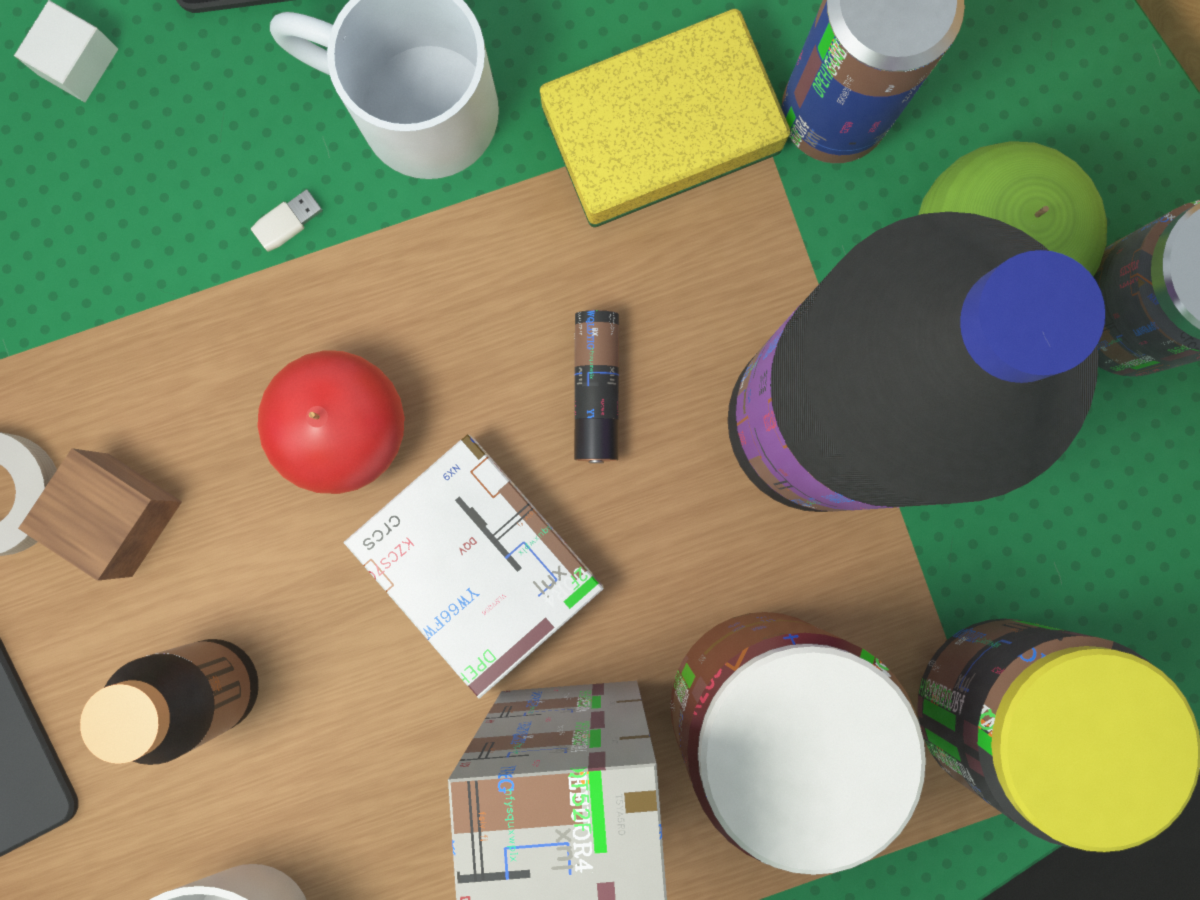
Tell me the distance between the jar located at (1061, 732) and the box located at (559, 799).
roughly 8.2 inches
Tell me the distance between the can located at (863, 71) and the plug located at (286, 220).
roughly 11.0 inches
Tell me the distance between the spot at (729, 849) and the spot at (742, 726).
roughly 6.5 inches
Tell me the distance between the spot at (1001, 642) and the spot at (651, 555).
roughly 6.5 inches
Tell me the distance between the spot at (899, 50) and the spot at (49, 470).
roughly 16.7 inches
What's the z-distance of the box located at (559, 799) from the camera?
roughly 15.5 inches
